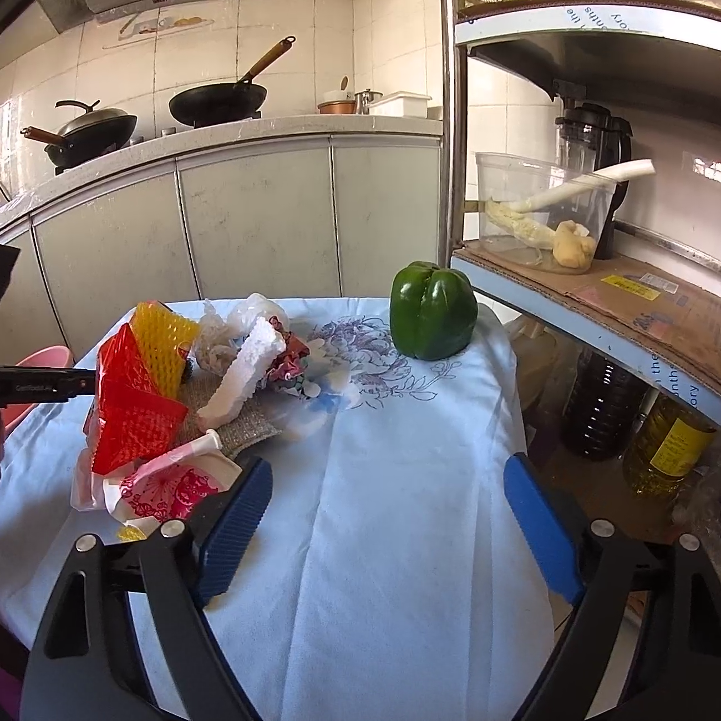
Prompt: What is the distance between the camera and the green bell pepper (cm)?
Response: 28.1 centimetres

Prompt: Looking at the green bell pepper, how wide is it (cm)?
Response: 8.0 centimetres

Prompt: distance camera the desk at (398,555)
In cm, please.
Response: 16.6 centimetres

